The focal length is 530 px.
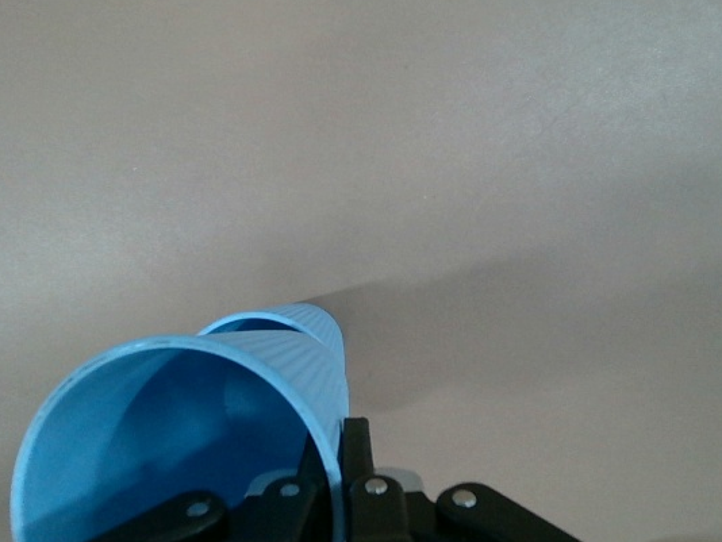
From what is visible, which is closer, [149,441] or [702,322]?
[149,441]

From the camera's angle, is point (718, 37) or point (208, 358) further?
point (718, 37)

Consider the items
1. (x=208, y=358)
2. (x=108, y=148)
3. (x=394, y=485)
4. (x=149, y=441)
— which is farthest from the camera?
(x=108, y=148)

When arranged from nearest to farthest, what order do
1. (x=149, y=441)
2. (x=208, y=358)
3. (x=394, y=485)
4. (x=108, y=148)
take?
(x=394, y=485)
(x=149, y=441)
(x=208, y=358)
(x=108, y=148)

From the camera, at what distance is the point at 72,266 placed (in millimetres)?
366

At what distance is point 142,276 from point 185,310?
0.123 ft

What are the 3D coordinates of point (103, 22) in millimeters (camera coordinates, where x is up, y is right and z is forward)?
(164, -170, 342)

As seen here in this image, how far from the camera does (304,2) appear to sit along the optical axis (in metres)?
0.33

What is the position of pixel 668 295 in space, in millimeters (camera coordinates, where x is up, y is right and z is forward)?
(-15, 196, 326)

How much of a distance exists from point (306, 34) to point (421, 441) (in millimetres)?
278

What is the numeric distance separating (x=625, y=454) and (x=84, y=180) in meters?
0.41

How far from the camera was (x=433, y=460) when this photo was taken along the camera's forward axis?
1.167 ft

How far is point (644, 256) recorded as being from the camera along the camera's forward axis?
0.32 meters

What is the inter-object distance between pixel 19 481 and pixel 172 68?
0.920 feet

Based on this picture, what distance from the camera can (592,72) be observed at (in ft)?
1.03

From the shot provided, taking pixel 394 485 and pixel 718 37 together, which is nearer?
pixel 394 485

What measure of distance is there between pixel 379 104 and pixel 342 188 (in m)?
0.06

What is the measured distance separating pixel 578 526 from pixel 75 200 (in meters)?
0.41

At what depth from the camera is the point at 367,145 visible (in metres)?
0.33

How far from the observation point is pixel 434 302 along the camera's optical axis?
34.2 cm

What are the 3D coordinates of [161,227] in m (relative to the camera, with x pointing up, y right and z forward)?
(0.029, -0.134, 0.355)

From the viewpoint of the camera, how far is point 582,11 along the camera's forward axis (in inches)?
12.20

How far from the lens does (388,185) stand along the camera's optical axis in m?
0.34
